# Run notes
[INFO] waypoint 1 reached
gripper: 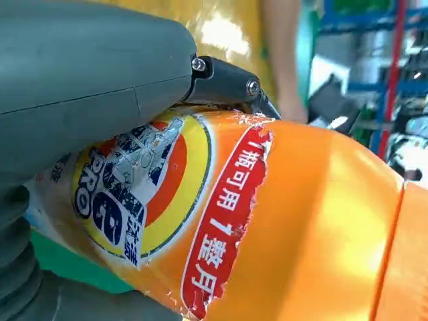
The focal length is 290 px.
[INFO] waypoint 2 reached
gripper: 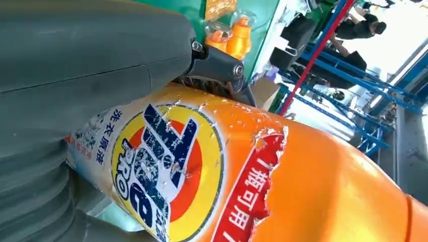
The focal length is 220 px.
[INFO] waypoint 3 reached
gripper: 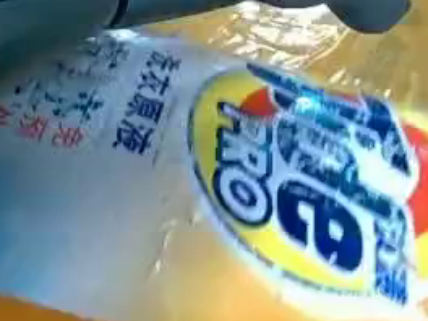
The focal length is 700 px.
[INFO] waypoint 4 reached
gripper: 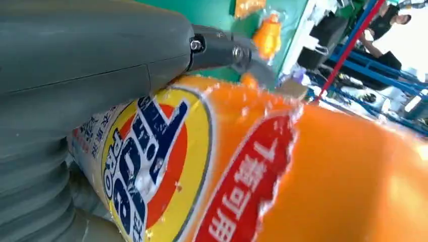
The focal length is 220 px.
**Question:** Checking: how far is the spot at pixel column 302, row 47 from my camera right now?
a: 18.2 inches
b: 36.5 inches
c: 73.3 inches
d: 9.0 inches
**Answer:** b

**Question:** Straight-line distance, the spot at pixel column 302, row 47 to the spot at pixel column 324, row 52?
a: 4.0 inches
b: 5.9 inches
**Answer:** a

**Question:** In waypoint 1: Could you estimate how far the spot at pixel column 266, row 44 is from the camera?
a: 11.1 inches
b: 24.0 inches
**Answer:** b

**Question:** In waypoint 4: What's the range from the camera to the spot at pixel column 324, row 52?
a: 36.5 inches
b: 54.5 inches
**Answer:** a

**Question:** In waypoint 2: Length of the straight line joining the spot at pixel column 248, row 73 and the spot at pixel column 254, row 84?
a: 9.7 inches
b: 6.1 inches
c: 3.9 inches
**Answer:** b

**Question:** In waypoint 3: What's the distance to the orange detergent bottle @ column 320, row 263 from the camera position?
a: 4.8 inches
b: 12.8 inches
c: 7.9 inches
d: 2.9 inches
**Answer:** a

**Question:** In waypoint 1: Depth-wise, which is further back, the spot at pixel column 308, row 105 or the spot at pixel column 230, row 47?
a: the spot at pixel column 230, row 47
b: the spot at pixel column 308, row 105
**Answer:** b

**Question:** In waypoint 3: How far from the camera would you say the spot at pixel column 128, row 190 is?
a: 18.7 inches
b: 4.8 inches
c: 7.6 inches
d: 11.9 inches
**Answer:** b

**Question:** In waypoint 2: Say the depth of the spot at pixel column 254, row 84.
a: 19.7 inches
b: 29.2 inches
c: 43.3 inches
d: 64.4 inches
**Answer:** c

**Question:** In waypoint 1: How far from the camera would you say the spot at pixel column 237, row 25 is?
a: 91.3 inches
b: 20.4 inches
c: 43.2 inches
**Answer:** b

